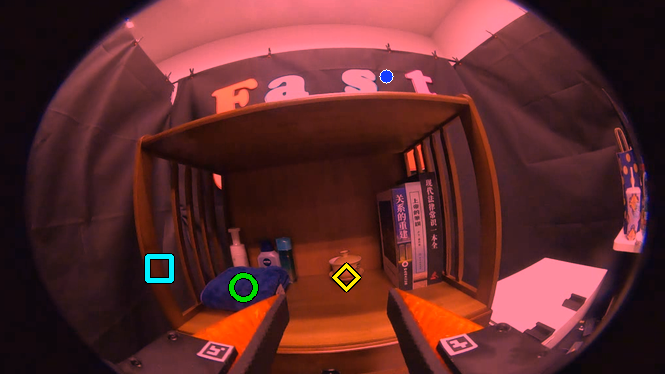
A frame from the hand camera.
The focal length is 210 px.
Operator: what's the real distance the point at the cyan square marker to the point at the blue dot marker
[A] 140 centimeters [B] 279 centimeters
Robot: [A] 140 centimeters
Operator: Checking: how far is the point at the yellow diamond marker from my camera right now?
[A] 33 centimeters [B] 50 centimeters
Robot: [B] 50 centimeters
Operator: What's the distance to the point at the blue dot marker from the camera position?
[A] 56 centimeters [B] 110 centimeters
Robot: [B] 110 centimeters
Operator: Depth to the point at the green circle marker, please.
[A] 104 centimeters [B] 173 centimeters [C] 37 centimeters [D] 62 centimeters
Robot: [C] 37 centimeters
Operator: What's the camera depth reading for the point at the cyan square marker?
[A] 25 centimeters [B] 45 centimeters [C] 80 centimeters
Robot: [A] 25 centimeters
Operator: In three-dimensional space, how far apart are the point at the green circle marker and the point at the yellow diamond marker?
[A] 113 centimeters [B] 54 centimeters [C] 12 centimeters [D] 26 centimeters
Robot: [D] 26 centimeters
